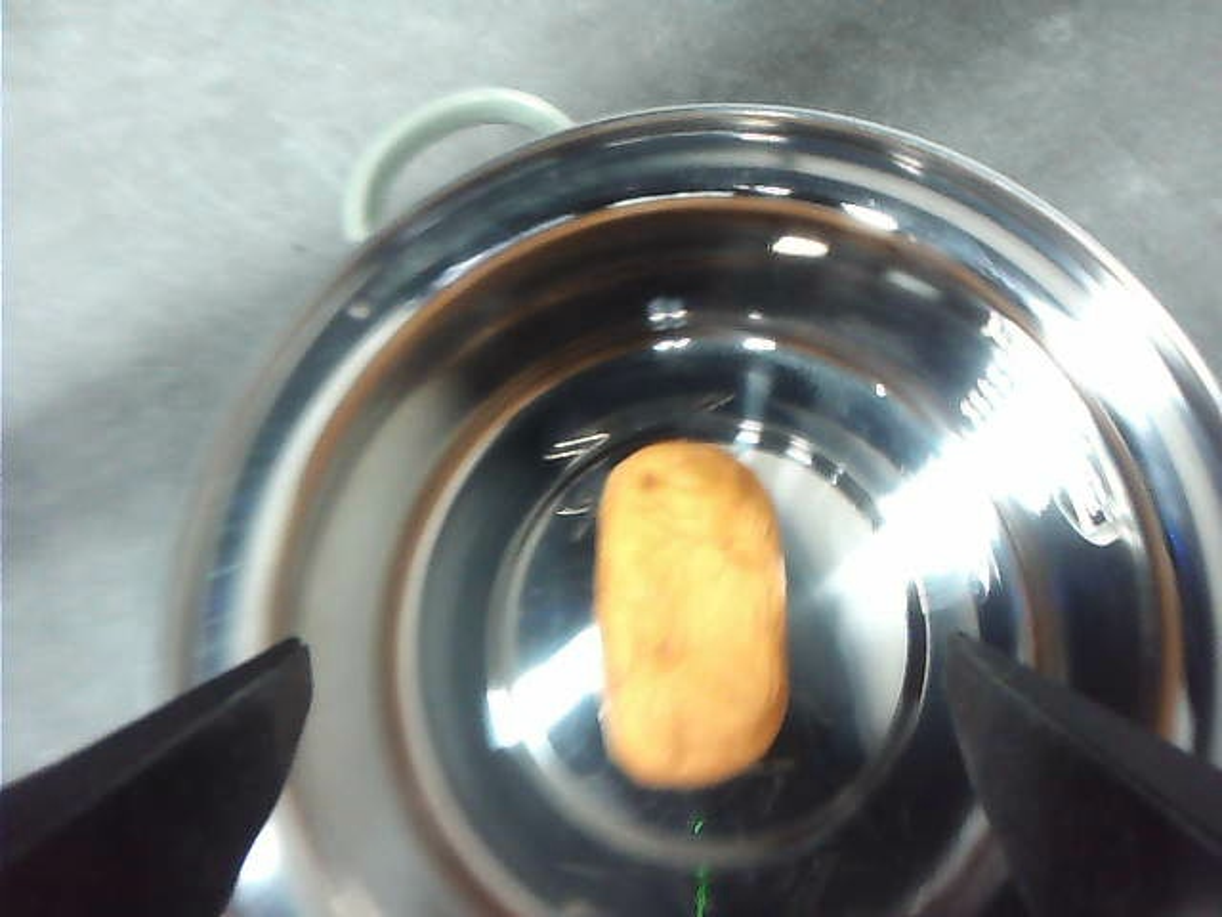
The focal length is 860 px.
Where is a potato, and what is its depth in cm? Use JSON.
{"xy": [690, 564], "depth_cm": 22.1}
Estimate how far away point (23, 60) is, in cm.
43.0
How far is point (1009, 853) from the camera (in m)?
0.10
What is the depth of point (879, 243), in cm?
21.1
